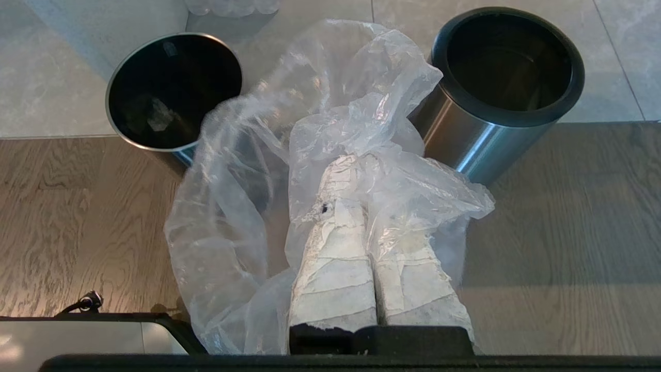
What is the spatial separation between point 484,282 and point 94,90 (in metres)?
1.02

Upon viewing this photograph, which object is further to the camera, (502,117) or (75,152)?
(75,152)

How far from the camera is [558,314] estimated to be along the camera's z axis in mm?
633

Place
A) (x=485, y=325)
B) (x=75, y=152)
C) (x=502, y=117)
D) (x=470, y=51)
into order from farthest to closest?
(x=75, y=152), (x=485, y=325), (x=470, y=51), (x=502, y=117)

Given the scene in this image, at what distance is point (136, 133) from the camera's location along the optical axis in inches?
19.27

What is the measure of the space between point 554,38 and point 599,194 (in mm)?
424

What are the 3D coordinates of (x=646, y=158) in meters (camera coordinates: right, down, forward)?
(0.724, -0.066, 0.753)

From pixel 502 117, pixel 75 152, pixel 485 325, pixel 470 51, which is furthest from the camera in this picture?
pixel 75 152

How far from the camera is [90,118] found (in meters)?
0.80

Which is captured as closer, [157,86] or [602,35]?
[157,86]

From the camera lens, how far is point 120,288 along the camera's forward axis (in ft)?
2.17

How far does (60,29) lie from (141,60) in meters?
0.15

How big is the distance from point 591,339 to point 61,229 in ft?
3.56

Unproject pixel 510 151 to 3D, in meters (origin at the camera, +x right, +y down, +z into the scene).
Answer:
(0.276, -0.055, 0.509)

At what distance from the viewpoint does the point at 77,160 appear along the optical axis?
762mm

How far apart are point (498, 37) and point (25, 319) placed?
763 millimetres

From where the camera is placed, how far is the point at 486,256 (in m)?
0.67

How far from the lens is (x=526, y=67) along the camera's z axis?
0.52 meters

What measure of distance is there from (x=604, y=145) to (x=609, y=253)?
256mm

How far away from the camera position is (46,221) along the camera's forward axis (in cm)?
71.1

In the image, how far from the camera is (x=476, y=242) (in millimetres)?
678

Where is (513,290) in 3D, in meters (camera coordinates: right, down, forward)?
(0.357, 0.202, 0.648)

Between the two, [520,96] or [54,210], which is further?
[54,210]
